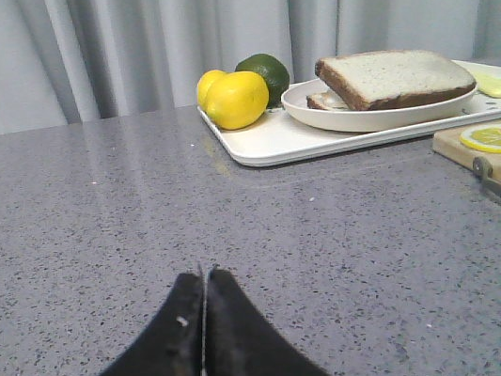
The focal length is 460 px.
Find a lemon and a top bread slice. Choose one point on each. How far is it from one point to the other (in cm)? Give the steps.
Lemon: at (236, 98), depth ≈ 50.7 cm
Top bread slice: at (408, 78), depth ≈ 46.4 cm
Offset across the image ≈ 16.9 cm
Depth offset = 50.7 - 46.4 = 4.3 cm
Distance = sqrt(offset across the image^2 + depth offset^2) = sqrt(16.9^2 + 4.3^2) = 17.4 cm
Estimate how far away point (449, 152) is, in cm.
37.4
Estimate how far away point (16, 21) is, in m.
0.63
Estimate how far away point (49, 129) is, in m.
0.67
